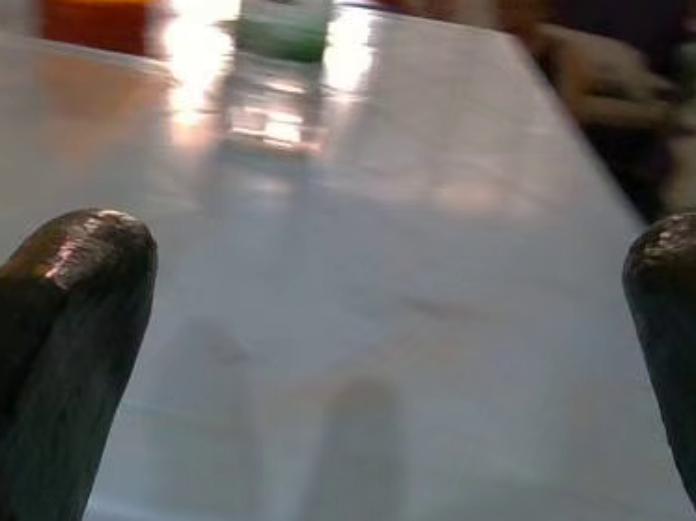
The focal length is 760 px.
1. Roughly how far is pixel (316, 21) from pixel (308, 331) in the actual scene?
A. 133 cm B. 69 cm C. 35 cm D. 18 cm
D
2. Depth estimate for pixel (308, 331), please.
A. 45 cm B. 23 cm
B
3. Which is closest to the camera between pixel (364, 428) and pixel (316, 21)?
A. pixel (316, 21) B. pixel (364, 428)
B
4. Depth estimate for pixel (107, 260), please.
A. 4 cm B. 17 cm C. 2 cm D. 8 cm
D
